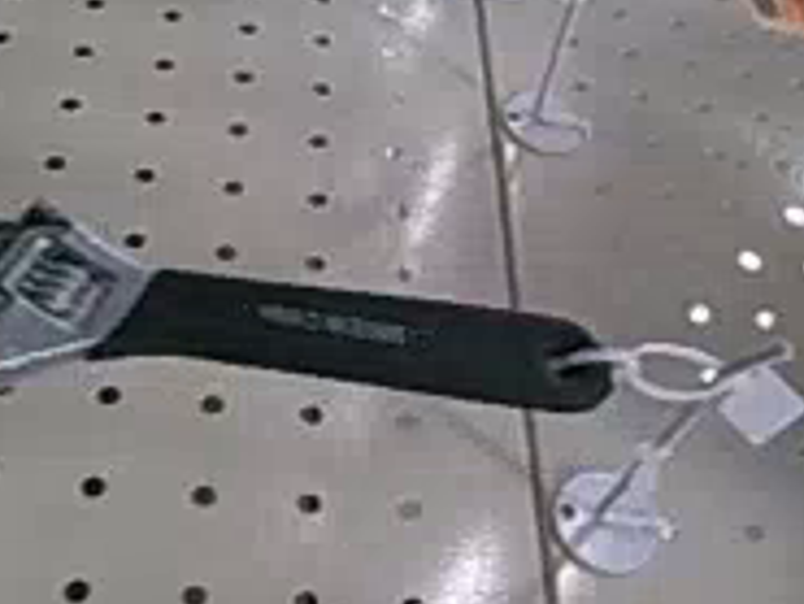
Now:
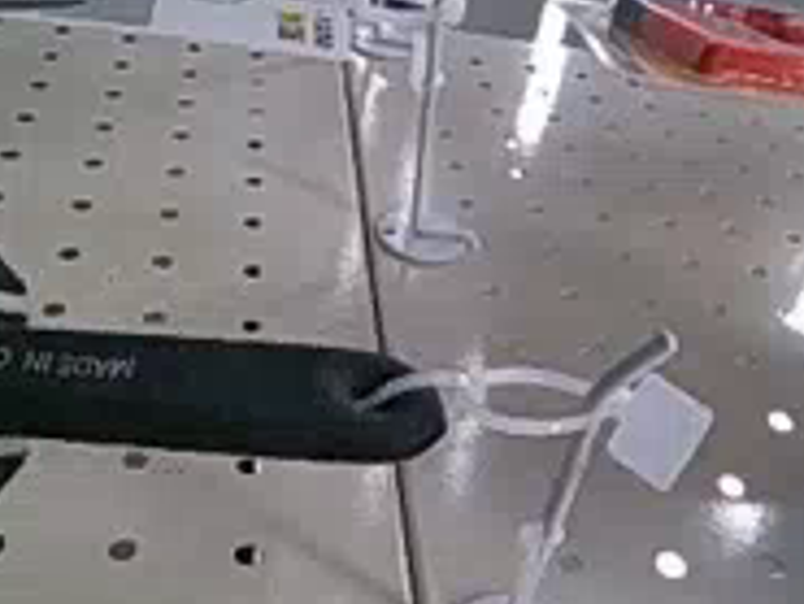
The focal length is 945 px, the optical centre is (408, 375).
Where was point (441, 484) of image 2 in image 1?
hidden
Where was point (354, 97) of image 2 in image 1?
out of view
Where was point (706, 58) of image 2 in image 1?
out of view
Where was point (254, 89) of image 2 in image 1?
out of view
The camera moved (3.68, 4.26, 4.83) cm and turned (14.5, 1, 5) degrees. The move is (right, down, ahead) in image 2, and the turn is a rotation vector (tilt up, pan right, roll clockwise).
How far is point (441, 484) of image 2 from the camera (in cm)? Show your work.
Same point in image 1: hidden, so can't triangulate
Depth ≈ 25.3 cm
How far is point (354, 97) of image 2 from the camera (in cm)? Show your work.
Same point in image 1: out of view, so can't triangulate
Depth ≈ 41.9 cm
